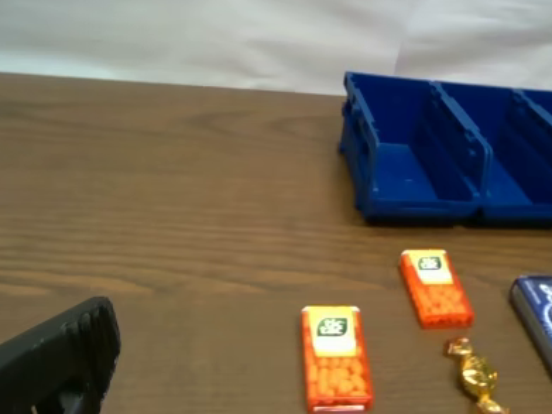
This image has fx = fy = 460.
**Question:** In gripper-forward terms, how far away is the orange box at (x=431, y=279) from the tips? Tell me briefly.
**Answer:** The orange box at (x=431, y=279): 7.8in.

**Question:** Which way is the blue three-compartment tray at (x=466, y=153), left or right of the gripper jaws? Tell me briefly.
**Answer:** From what I can see, right.

**Question:** How far forward until the jaws are level with the blue three-compartment tray? Tell me briefly.
**Answer:** 11.8in.

**Question:** Please say whether the orange box at (x=431, y=279) lies to the right of the robot's hand. (Y/N)
**Answer:** Y.

